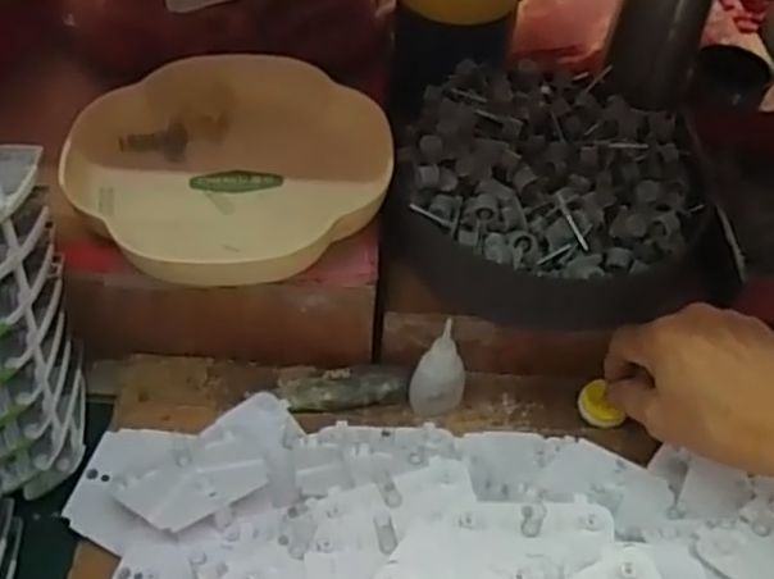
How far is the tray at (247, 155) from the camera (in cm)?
52.4
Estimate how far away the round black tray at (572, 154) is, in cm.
54.9
